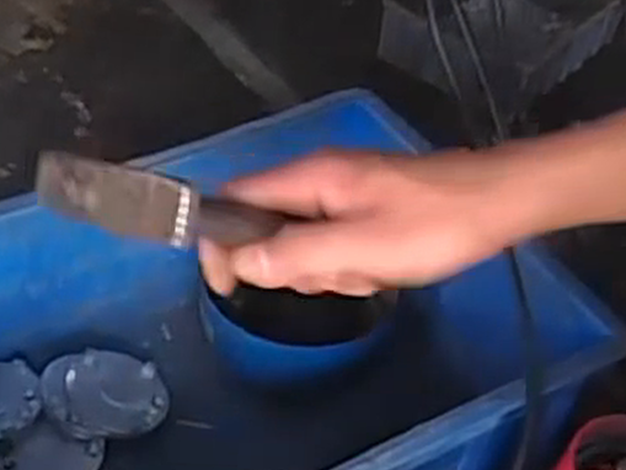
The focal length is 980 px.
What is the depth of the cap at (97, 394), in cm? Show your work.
Edges: (40, 394), (168, 394)
True size ~ 9.1 cm
Apparent size = 168 - 40 = 128 px
Depth = focal length * true size / apparent size = 980 * 9.1 / 128 = 69.7 cm
